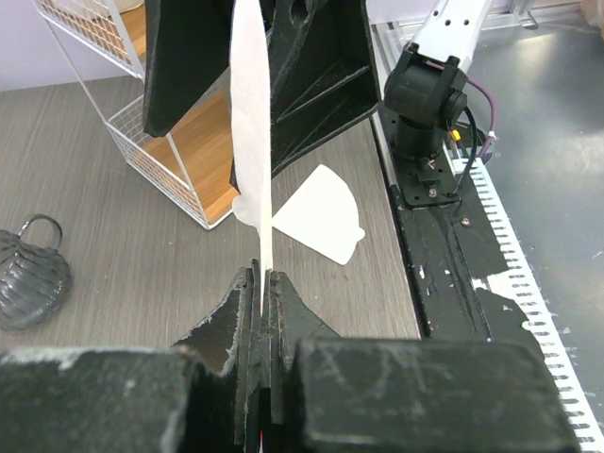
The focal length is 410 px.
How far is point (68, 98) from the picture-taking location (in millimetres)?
706

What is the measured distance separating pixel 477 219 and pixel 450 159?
0.103m

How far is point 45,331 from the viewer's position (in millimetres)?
469

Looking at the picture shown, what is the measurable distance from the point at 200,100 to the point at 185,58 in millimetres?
452

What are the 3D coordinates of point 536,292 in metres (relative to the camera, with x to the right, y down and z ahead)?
(0.258, 0.073, 0.468)

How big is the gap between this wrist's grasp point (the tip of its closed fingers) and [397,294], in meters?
0.355

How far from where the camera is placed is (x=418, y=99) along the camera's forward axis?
467 mm

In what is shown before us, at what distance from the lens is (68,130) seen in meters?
0.660

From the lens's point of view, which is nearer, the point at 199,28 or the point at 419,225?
the point at 199,28

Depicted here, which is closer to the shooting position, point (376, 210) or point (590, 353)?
point (590, 353)

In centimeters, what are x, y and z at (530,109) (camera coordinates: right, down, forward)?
(33.4, -17.2, 62.1)

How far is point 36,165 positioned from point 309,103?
0.617 m

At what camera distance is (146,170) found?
0.577m

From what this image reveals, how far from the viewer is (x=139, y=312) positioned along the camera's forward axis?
18.79 inches

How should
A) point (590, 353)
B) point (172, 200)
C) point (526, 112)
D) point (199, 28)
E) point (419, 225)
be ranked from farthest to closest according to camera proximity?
point (526, 112) → point (172, 200) → point (419, 225) → point (590, 353) → point (199, 28)

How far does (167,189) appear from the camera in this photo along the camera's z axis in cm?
55.4

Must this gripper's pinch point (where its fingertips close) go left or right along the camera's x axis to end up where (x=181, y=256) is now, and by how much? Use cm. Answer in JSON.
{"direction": "left", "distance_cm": 14.1}

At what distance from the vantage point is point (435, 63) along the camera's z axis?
0.461 metres

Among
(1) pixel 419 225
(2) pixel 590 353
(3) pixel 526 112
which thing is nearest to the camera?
(2) pixel 590 353

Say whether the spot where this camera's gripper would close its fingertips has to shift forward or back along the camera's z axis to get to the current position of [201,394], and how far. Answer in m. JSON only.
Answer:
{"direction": "back", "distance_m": 0.111}

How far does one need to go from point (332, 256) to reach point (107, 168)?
37.5 cm

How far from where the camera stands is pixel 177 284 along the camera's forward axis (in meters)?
0.496

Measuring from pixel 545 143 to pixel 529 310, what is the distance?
10.06 inches

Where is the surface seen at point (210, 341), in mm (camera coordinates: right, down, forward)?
(-18, 23, 80)

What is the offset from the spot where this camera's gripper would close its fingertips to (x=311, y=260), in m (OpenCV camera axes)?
(0.026, 0.024, 0.356)

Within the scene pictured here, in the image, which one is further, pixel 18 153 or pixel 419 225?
pixel 18 153

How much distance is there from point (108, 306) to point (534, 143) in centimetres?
60.6
